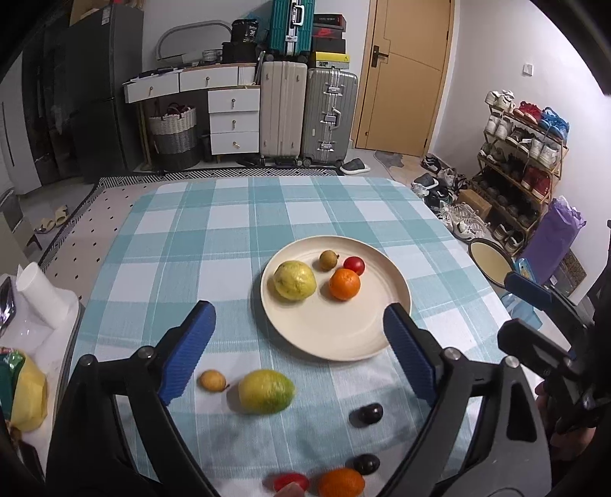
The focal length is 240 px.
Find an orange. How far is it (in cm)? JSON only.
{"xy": [344, 283], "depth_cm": 35.0}
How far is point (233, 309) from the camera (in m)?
0.339
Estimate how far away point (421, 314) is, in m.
0.353
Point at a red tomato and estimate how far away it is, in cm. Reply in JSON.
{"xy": [353, 263], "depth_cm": 38.8}
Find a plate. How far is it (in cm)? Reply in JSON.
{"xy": [321, 325], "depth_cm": 33.0}
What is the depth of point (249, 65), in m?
1.370
